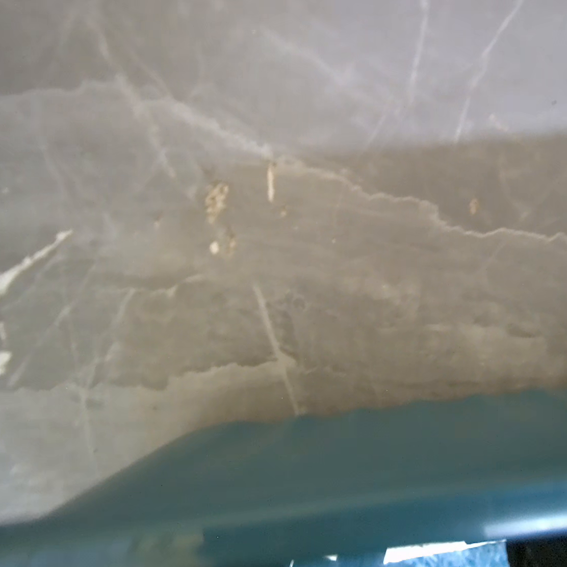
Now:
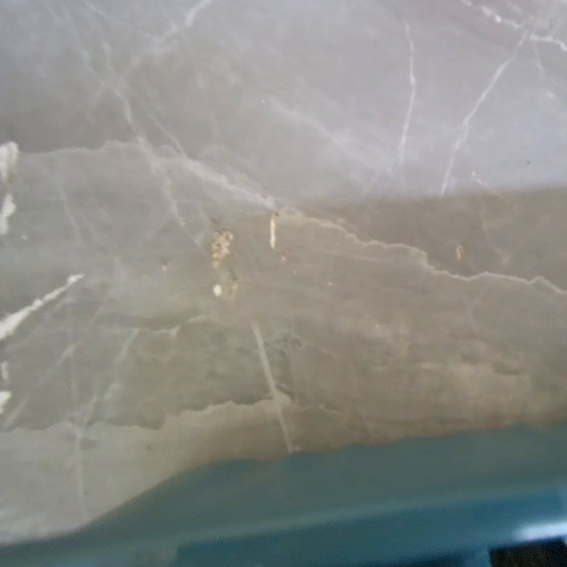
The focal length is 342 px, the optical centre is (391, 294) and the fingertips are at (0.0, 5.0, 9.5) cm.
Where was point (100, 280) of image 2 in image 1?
[90, 237]
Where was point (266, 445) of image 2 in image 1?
[272, 406]
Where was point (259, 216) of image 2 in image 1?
[256, 167]
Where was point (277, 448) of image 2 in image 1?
[283, 410]
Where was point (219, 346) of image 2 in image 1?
[219, 307]
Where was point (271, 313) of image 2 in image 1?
[272, 272]
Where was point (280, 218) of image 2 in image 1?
[278, 169]
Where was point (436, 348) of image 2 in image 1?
[446, 309]
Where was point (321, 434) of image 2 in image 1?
[328, 396]
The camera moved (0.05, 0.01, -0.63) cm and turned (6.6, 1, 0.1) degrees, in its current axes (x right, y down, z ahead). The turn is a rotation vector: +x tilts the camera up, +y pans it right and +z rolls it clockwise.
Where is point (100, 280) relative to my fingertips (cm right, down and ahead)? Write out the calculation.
In image 1: (90, 237)
Lens distortion: small
Without the rotation = (90, 237) rotated by (-6.6, -1, -0.1) degrees = (83, 277)
Disparity in x = 83 − 100 = -17 px
Pixels from centre = 83 − 391 = -308 px
Depth = (focal length × move right − pixels from centre × move ahead) ÷ disparity = (342 × 0.05 − (-308) × (-0.63)) ÷ (-17) = (17.1 − 194.04) ÷ (-17) = -176.94 ÷ (-17) = 10.4 cm
Right of the camera = (x − centre x) × depth ÷ focal length = (100 − 391) × 10.4 ÷ 342 = -8.8 cm
Down from the camera = (y − centre y) × depth ÷ focal length = (280 − 294) × 10.4 ÷ 342 = -0.4 cm
From the fingertips = (right, down, depth) − fingertips = (-8.8, -0.4, 10.4) − (0.0, 5.0, 9.5) = (-8.8, -5.4, 0.9) cm
Between the fingers? no
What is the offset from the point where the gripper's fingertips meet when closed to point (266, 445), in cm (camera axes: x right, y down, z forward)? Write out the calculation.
In image 1: (272, 406)
Lens distortion: small
Without the rotation = (272, 406) rotated by (-6.6, -1, -0.1) degrees = (260, 453)
Disparity in y = 453 − 445 = 8 px, too small to triangulate
Estimated depth ≈ 9.8 cm
Right of the camera ≈ -3.6 cm
Down from the camera ≈ 4.1 cm
From the fingertips = (right, down, depth) − fingertips = (-3.6, 4.1, 9.8) − (0.0, 5.0, 9.5) = (-3.6, -0.9, 0.3) cm
Between the fingers? maybe
